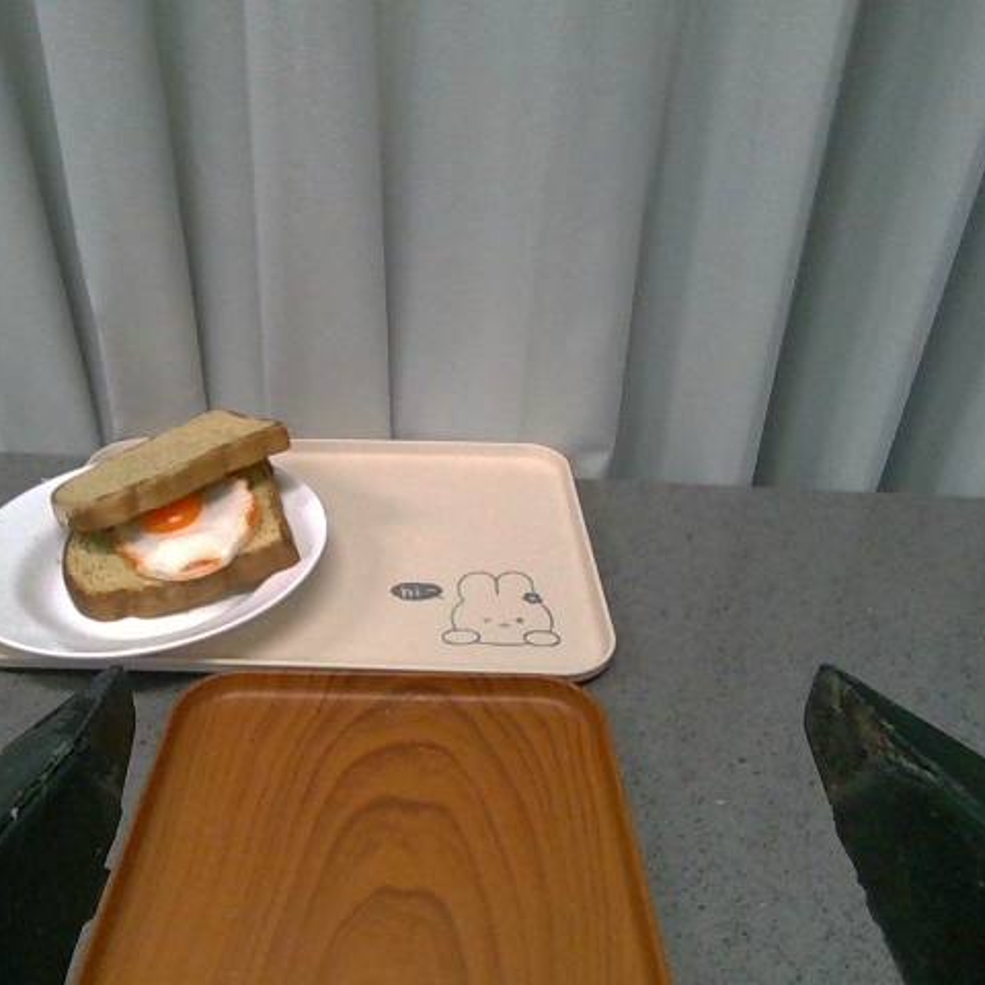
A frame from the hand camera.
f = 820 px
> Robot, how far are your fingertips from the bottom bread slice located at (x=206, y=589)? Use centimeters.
Close to 40.3 cm.
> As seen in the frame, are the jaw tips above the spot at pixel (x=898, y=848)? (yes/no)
Yes.
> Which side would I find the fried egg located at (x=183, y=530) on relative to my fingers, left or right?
Hmm, left.
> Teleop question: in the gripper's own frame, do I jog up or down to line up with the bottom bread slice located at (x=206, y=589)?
Go down.
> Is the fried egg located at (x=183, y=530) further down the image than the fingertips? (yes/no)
No.
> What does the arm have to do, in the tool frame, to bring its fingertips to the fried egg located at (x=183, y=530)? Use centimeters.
Move the gripper 13.4 cm left, 19.6 cm down and 34.9 cm forward.
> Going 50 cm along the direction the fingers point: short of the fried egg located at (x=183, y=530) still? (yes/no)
no
